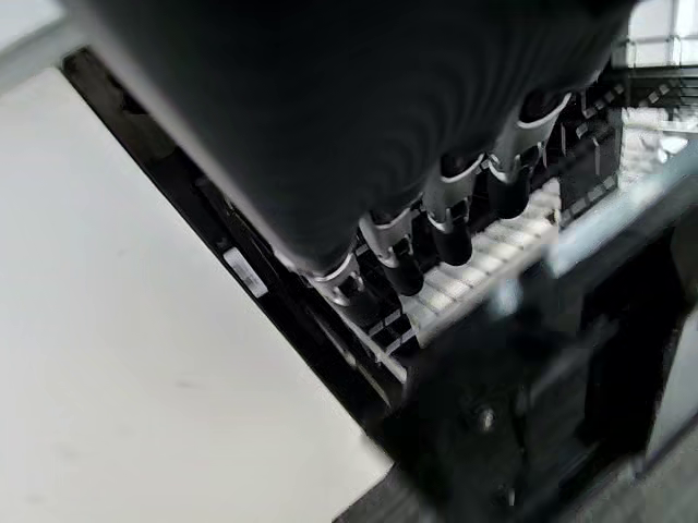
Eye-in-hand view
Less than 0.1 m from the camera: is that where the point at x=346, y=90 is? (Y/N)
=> Y
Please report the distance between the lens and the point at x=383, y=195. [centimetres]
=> about 9.3 cm
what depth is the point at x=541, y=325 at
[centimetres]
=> about 14.1 cm
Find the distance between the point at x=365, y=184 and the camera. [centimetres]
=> about 8.4 cm
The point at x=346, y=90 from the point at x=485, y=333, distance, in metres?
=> about 0.114 m
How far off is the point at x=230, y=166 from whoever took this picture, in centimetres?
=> about 7.0 cm
